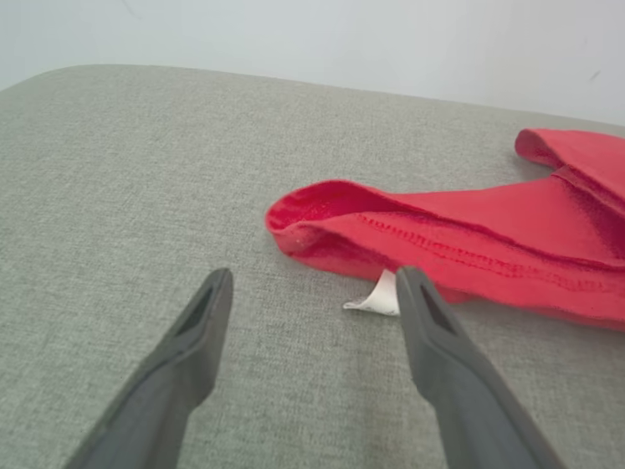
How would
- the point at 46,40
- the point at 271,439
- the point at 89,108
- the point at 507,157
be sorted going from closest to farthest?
the point at 271,439, the point at 507,157, the point at 89,108, the point at 46,40

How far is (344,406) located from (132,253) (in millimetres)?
113

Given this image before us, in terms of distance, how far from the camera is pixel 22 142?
0.255 metres

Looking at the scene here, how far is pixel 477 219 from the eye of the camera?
6.65 inches

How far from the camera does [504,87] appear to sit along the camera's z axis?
20.15 inches

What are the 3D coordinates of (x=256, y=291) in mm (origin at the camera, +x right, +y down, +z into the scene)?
(-23, 23, 167)

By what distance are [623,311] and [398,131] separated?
0.182 m

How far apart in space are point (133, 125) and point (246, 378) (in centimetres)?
20.4

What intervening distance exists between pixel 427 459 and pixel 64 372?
127mm

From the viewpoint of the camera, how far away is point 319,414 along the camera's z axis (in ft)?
0.430

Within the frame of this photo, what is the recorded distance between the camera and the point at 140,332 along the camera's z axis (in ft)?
0.494

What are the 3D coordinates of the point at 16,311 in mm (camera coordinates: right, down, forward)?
(-117, 30, 155)

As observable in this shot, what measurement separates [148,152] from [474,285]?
0.195m

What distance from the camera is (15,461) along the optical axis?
0.385 feet

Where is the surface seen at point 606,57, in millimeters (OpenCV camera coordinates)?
(338, -204, 476)

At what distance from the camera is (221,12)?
19.99 inches

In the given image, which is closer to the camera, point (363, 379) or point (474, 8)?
point (363, 379)

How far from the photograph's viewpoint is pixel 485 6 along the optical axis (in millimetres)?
467

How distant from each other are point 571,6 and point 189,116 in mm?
435

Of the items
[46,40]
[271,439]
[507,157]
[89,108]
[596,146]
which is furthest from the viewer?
[46,40]

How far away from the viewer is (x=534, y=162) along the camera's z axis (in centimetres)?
26.1

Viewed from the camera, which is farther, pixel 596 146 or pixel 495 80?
pixel 495 80

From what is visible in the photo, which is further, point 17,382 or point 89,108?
point 89,108
